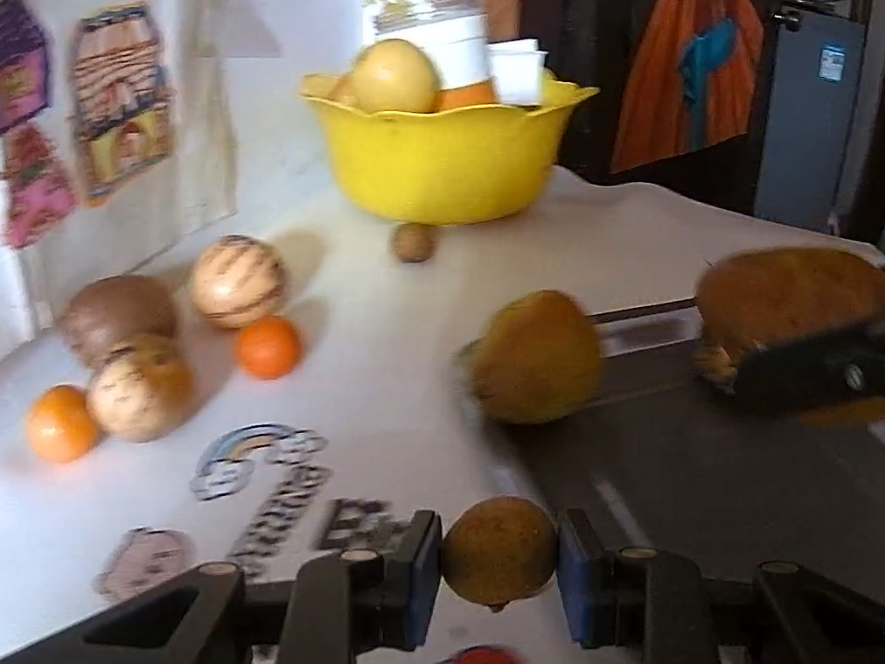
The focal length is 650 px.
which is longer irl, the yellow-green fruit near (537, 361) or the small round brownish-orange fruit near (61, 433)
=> the yellow-green fruit
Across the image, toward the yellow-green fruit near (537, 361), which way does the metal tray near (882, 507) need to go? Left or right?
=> left
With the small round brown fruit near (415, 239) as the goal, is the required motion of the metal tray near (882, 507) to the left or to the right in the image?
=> left
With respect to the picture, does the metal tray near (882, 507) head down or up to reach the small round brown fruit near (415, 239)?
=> up
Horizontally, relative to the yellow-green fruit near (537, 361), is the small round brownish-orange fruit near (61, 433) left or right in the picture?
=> left
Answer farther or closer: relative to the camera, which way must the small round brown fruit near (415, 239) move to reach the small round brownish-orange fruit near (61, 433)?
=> closer
